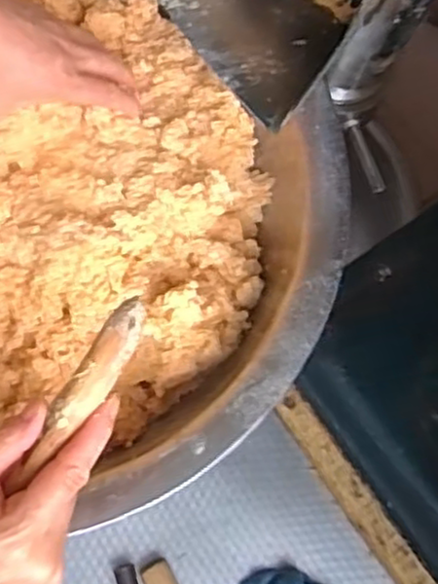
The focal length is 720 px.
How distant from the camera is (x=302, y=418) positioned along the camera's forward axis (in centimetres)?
77.0

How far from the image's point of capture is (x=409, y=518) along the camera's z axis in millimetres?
752

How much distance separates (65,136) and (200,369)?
0.631ft

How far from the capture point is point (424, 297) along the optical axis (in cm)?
79.4

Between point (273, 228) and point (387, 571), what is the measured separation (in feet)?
1.300

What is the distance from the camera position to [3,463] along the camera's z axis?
363mm

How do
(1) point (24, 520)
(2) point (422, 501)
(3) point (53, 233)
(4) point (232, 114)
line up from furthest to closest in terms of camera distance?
(2) point (422, 501) > (4) point (232, 114) > (3) point (53, 233) > (1) point (24, 520)

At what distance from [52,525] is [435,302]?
0.543 meters

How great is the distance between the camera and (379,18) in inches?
20.89

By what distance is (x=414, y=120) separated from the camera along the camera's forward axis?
1597mm

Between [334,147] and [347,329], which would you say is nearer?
[334,147]

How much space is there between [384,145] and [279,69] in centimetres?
84.4

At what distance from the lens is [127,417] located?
0.497 m

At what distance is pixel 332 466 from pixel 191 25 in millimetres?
475

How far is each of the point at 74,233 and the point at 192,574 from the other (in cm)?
42.0

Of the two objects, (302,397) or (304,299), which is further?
(302,397)

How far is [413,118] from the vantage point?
1.598 m

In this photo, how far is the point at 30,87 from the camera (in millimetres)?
451

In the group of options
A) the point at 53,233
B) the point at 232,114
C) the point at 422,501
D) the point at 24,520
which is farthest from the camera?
the point at 422,501

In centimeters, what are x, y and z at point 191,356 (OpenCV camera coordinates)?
(-2.0, 4.3, 49.3)

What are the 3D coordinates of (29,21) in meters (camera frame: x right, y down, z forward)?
(-0.120, -0.172, 0.434)

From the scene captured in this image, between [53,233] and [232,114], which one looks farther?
[232,114]

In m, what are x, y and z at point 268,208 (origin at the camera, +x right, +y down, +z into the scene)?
(0.037, -0.066, 0.562)
